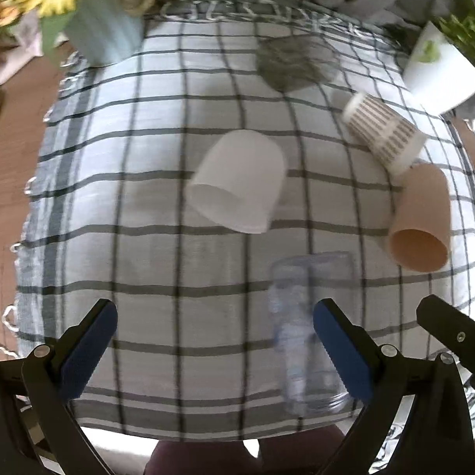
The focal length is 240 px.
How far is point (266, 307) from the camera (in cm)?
19.8
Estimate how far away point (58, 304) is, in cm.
19.5
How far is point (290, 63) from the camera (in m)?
0.209
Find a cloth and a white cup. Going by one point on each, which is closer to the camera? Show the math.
Cloth: pixel (155, 202), depth ~ 21.8 cm
White cup: pixel (237, 182), depth ~ 15.5 cm
Depths: 15.5 < 21.8
Closer to the camera: white cup
